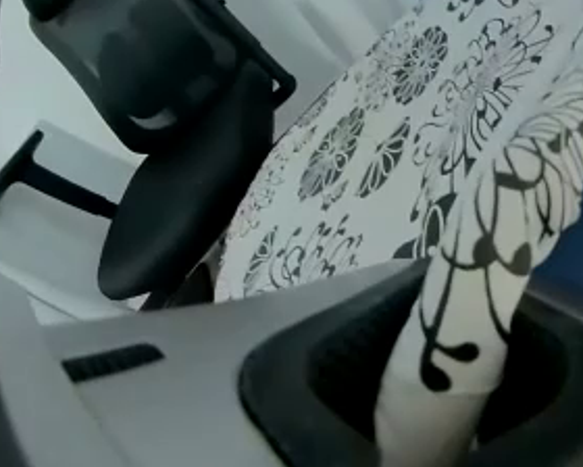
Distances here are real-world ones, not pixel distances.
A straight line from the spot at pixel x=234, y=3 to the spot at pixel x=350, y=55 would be 545 millimeters long.
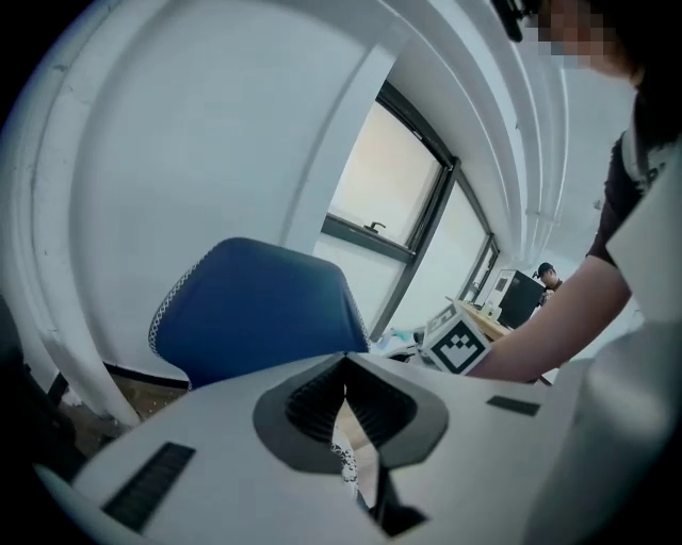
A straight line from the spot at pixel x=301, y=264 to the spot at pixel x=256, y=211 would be 224 millimeters long.
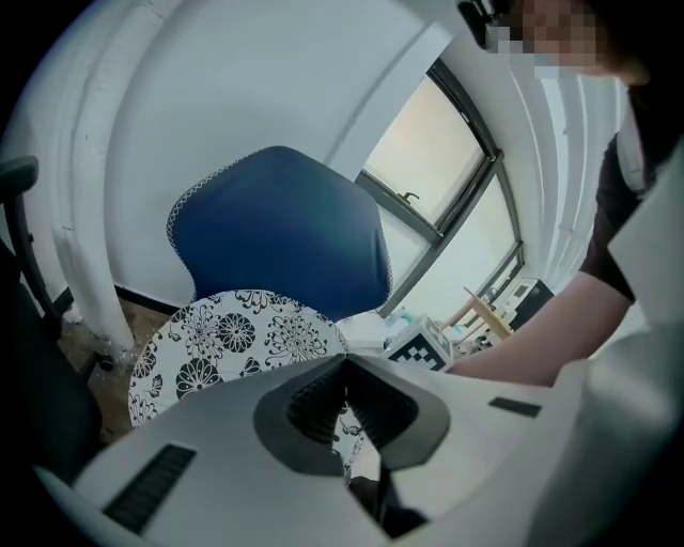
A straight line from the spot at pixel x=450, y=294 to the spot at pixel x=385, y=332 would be 970 millimeters long.
